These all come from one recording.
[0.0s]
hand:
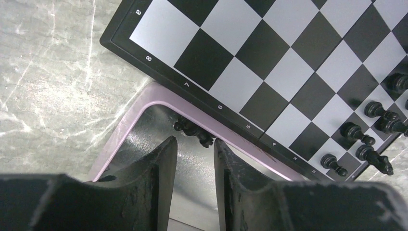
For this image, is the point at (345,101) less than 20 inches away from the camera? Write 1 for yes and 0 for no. 1
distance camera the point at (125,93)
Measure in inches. 6.3 inches
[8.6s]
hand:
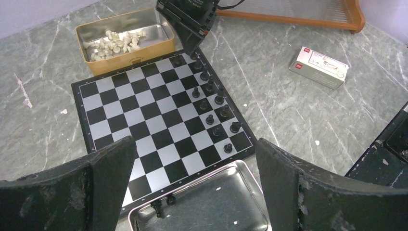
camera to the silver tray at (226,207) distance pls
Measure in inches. 13.5 inches
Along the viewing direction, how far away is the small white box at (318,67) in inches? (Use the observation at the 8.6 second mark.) 17.8 inches
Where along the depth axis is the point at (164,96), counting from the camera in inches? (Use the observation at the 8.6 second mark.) 16.3 inches
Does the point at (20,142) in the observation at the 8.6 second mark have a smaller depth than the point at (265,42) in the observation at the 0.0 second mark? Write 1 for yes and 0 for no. 0
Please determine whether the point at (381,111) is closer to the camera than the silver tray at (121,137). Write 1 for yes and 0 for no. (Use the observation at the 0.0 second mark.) 0
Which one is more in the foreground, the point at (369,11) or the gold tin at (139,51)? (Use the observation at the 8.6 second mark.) The gold tin at (139,51)
